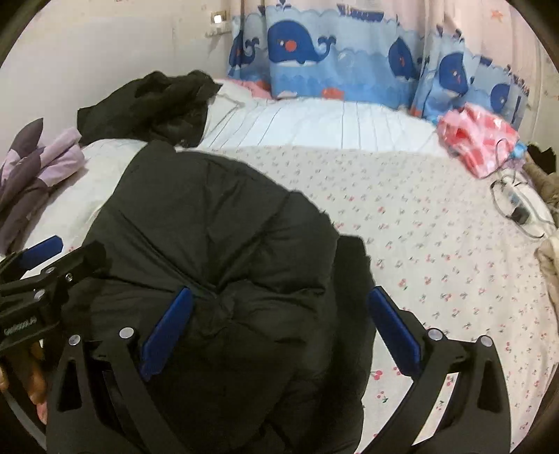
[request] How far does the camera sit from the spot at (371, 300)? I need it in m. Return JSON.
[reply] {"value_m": 0.104}
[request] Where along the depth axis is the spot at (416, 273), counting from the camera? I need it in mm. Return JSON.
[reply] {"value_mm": 269}
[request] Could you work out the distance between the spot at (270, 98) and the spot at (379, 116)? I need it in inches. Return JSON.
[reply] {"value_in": 18.6}
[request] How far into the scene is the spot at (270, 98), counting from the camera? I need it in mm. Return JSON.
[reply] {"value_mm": 829}
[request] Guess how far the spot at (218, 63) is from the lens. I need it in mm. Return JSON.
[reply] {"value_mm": 866}
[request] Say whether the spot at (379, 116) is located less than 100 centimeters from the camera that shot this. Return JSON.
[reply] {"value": true}
